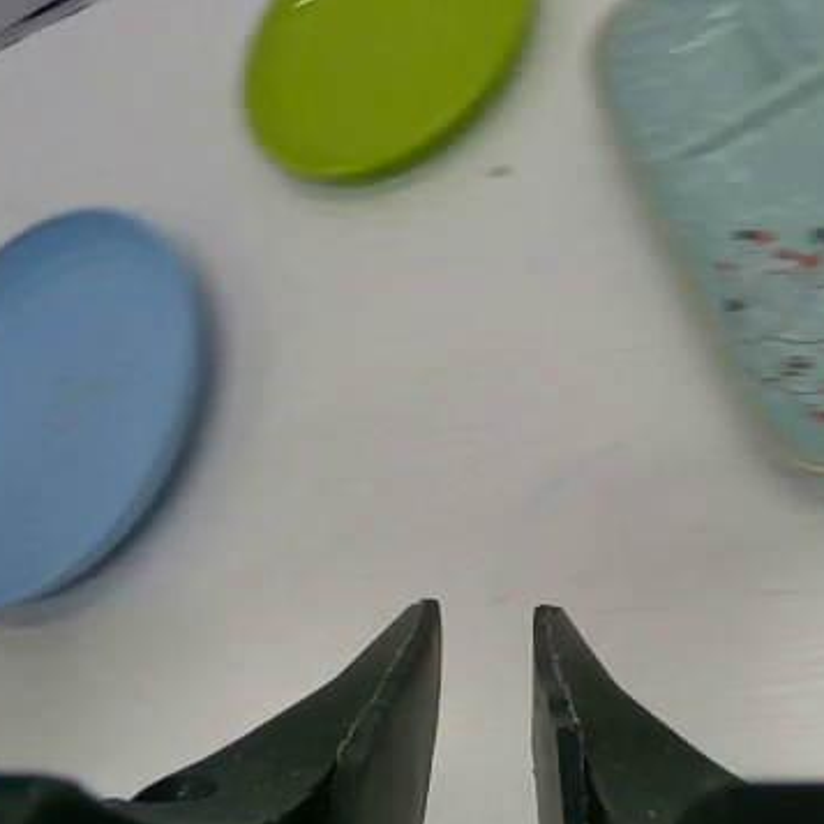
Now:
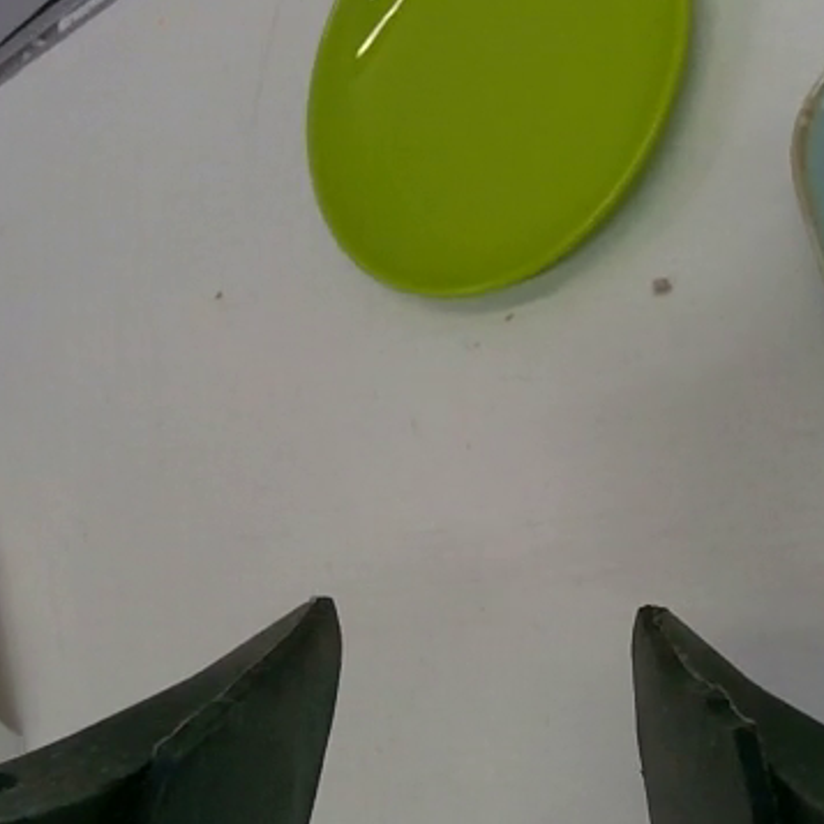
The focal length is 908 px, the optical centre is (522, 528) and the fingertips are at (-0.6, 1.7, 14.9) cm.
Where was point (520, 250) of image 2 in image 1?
[398, 146]
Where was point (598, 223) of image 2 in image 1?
[456, 123]
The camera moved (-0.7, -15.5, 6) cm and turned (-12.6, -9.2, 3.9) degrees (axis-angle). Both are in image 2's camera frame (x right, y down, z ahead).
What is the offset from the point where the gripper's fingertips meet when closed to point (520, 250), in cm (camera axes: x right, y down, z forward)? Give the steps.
Same point in image 1: (398, 146)
Lens distortion: small
With the camera's turn undone = (398, 146) rotated by (12.6, 9.2, -3.9) degrees = (503, -105)
Disparity in y = -105 - 250 = -355 px
Pixels from centre = -105 - 528 = -633 px
Depth = (focal length * move down - pixels from centre * move ahead) / disparity = (908 * (-15.5) - (-633) * 6) / (-355) = (-14074 - (-3798)) / (-355) = -10276 / (-355) = 28.9 cm
Right of the camera = (x - centre x) * depth / focal length = (520 - 522) * 28.9 / 908 = -0.1 cm
Down from the camera = (y - centre y) * depth / focal length = (250 - 528) * 28.9 / 908 = -8.8 cm
Offset = (right, down, depth) - fingertips = (-0.1, -8.8, 28.9) - (-0.6, 1.7, 14.9) = (0.5, -10.5, 14.0) cm
Between the fingers? no
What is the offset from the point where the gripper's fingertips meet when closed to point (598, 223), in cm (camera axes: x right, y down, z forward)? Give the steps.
Same point in image 1: (456, 123)
Lens distortion: small
With the camera's turn undone = (456, 123) rotated by (12.6, 9.2, -3.9) degrees = (565, -145)
Disparity in y = -145 - 223 = -368 px
Pixels from centre = -145 - 528 = -673 px
Depth = (focal length * move down - pixels from centre * move ahead) / disparity = (908 * (-15.5) - (-673) * 6) / (-368) = (-14074 - (-4038)) / (-368) = -10036 / (-368) = 27.3 cm
Right of the camera = (x - centre x) * depth / focal length = (598 - 522) * 27.3 / 908 = 2.3 cm
Down from the camera = (y - centre y) * depth / focal length = (223 - 528) * 27.3 / 908 = -9.2 cm
Offset = (right, down, depth) - fingertips = (2.3, -9.2, 27.3) - (-0.6, 1.7, 14.9) = (2.9, -10.9, 12.4) cm
Between the fingers? no
